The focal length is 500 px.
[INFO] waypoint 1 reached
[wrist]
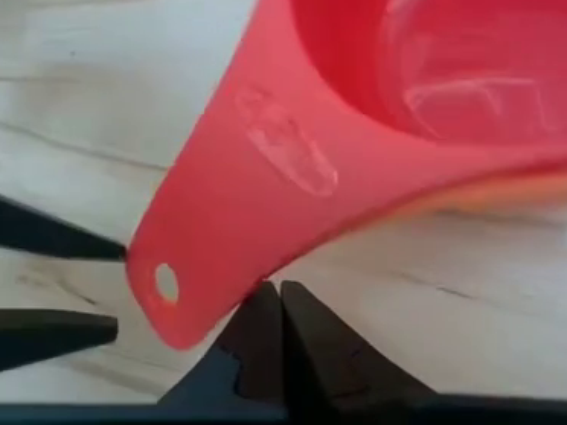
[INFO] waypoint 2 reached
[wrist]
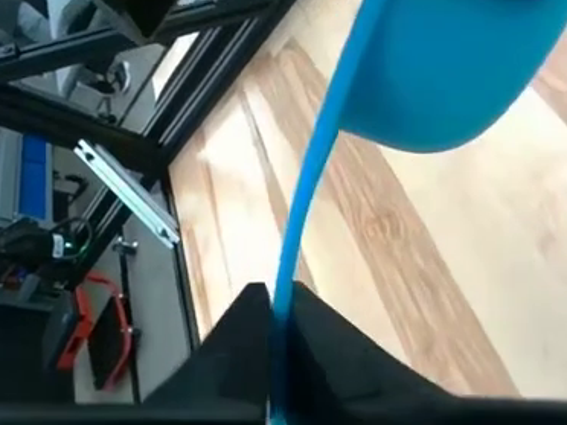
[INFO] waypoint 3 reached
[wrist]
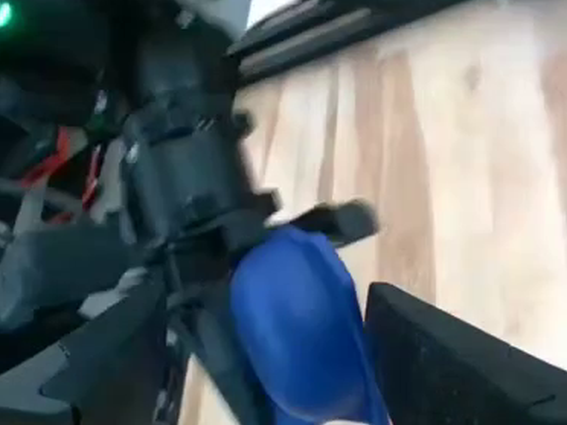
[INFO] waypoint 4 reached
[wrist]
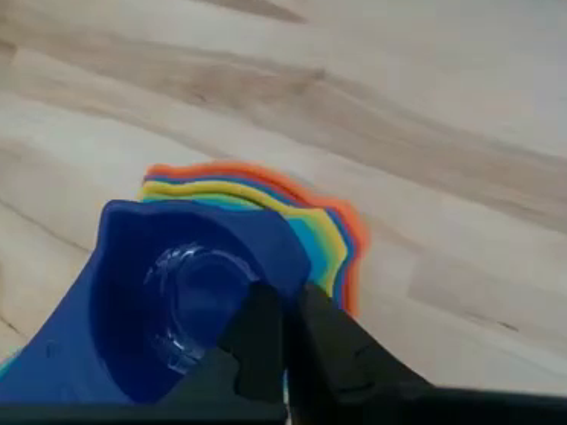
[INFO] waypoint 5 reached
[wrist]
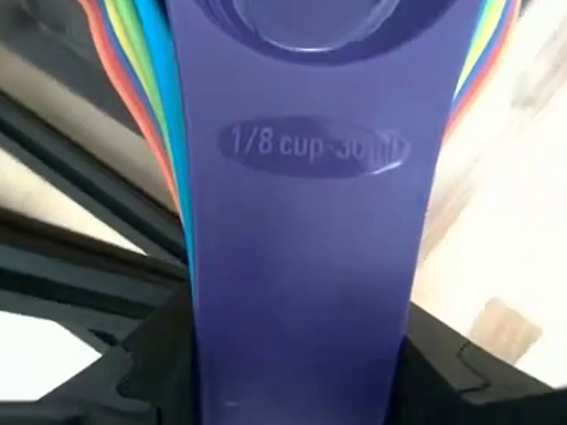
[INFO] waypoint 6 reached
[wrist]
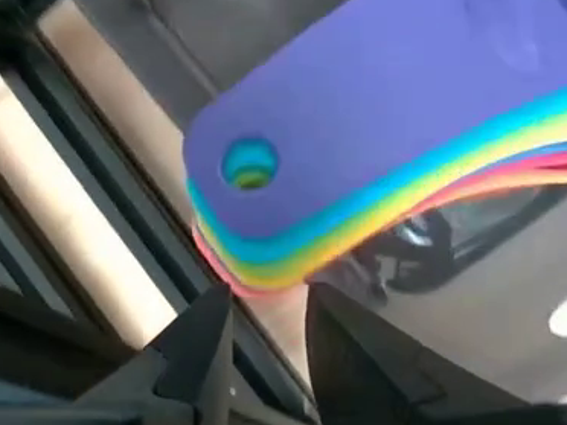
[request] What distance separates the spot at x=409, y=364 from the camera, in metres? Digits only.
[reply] 0.071
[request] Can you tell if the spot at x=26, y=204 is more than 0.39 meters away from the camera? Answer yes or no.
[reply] No.
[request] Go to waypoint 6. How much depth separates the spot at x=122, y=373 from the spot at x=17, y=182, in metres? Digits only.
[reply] 0.125
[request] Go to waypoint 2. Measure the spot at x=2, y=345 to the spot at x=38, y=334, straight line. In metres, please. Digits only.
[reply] 0.201
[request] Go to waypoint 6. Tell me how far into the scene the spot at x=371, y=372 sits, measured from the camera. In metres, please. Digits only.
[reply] 0.072
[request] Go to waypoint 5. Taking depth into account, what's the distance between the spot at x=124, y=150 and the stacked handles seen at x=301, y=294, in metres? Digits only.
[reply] 0.171
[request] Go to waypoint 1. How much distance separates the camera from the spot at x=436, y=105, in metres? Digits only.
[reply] 0.137
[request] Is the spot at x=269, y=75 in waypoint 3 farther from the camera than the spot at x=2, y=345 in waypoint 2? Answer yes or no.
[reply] No.
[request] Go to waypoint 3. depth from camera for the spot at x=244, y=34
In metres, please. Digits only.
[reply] 0.657
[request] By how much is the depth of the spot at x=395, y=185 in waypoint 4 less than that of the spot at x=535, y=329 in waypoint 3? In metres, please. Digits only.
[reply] 0.129
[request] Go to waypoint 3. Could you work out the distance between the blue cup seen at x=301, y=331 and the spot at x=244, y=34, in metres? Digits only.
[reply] 0.610
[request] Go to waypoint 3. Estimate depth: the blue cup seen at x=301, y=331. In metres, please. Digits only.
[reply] 0.110
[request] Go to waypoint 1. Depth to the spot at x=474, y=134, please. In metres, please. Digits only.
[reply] 0.133
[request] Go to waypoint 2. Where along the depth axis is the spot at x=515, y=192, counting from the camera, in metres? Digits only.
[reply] 0.272
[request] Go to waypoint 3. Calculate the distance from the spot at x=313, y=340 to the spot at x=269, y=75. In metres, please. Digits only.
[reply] 0.536
